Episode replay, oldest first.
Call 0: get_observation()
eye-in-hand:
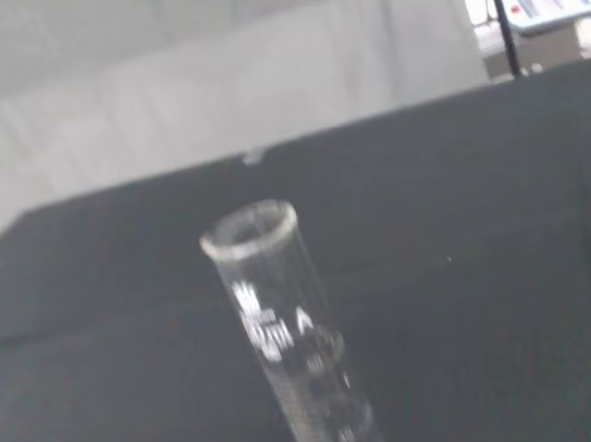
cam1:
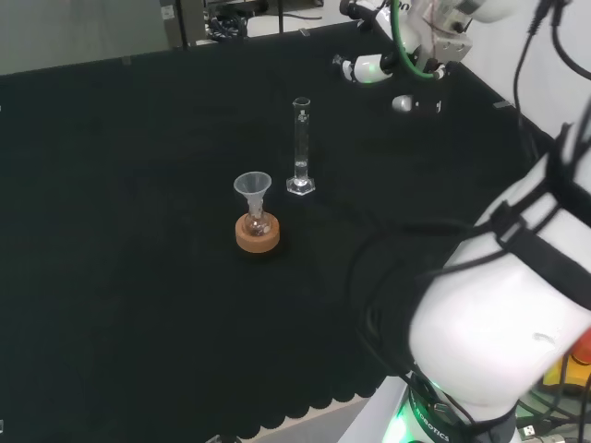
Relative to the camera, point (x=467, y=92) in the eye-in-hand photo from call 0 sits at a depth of 33.4 inches.
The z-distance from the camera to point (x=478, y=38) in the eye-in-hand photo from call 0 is 74.5 inches.
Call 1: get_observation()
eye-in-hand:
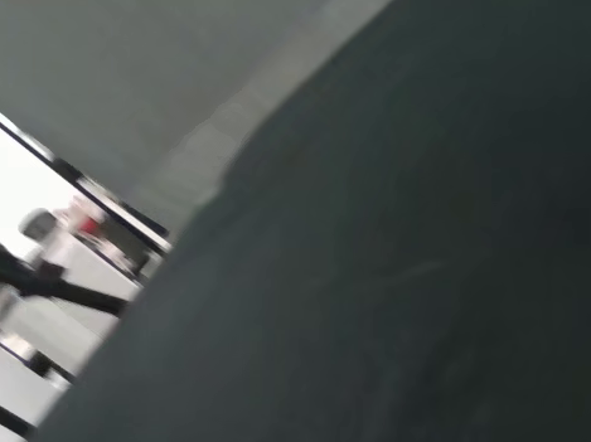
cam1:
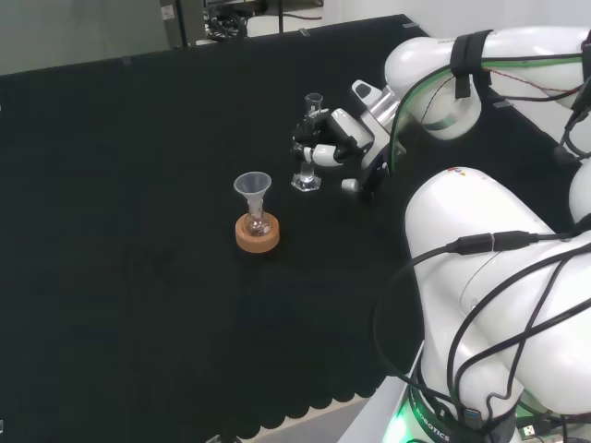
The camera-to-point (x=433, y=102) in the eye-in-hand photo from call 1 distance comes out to 16.0 inches.
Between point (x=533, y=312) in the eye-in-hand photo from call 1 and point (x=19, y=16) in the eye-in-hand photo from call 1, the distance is 88.4 inches.
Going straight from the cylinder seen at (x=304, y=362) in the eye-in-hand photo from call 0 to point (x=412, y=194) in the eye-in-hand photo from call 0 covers 18.3 inches.
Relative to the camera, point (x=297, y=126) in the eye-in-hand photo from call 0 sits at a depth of 75.7 inches.
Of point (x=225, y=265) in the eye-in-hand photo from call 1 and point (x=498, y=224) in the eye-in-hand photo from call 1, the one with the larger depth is point (x=225, y=265) in the eye-in-hand photo from call 1.
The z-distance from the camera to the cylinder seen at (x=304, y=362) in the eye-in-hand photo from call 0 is 8.8 inches.
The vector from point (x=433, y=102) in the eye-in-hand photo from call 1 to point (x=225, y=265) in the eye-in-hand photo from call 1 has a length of 7.6 inches.
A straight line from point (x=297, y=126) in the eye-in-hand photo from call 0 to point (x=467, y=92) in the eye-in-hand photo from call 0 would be 43.1 inches long.
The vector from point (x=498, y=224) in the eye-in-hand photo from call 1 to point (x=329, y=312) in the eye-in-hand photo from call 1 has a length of 3.5 inches.
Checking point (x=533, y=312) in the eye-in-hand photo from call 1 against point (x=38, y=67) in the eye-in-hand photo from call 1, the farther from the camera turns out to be point (x=38, y=67) in the eye-in-hand photo from call 1.
